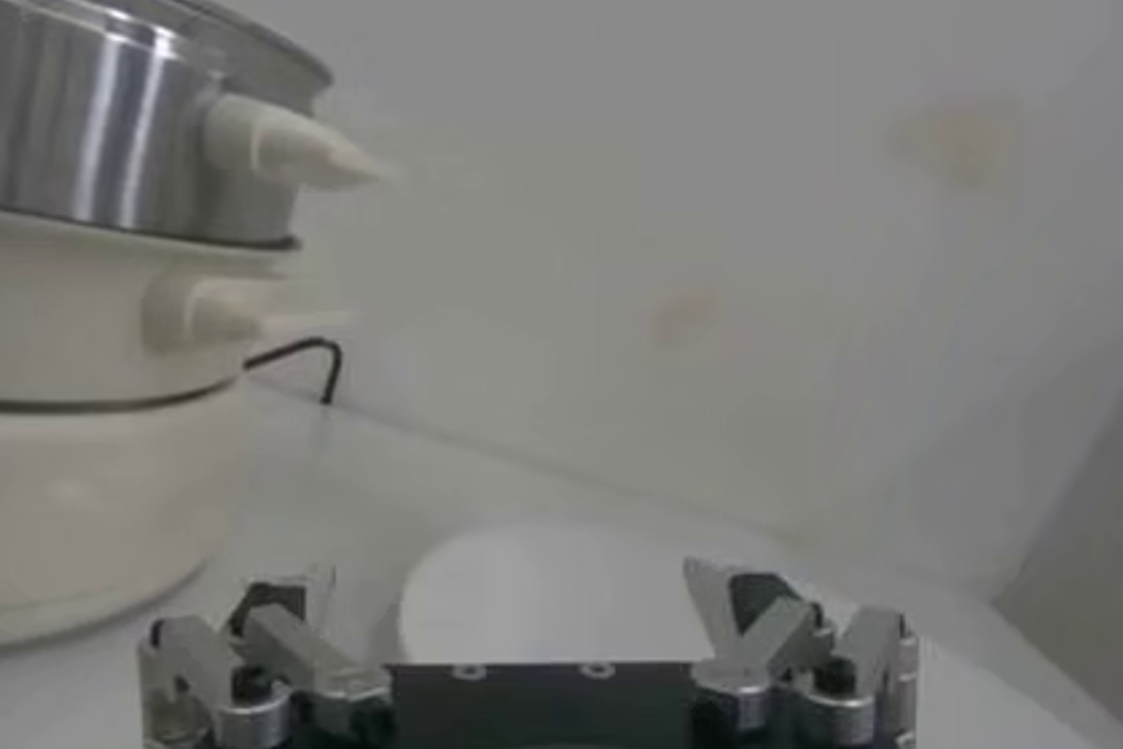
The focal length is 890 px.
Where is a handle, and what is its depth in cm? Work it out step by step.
Location: (264, 140)
Endpoints: (288, 185), (308, 115)
Size in the image = √((308 − 288)² + (185 − 115)²) = 73 px
Actual size ≈ 2.3 cm
Distance from the camera = focal length × actual size ÷ size in the image = 890 × 2.3 ÷ 73 = 28.0 cm
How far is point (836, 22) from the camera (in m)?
0.624
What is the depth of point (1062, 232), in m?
0.632
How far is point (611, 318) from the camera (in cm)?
67.5
